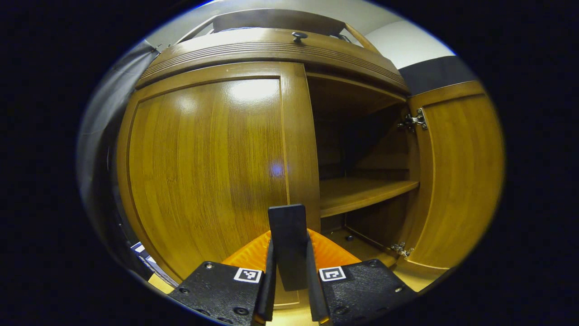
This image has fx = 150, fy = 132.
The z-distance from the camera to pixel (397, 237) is 26.0 cm.
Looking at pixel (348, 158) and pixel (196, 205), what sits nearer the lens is pixel (196, 205).
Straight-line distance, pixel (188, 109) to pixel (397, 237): 51.5 cm.
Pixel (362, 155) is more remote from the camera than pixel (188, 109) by 30.8 cm.
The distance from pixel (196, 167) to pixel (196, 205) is 4.4 cm.
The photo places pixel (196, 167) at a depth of 12.4 cm.
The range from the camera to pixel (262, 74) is 13.5 cm.
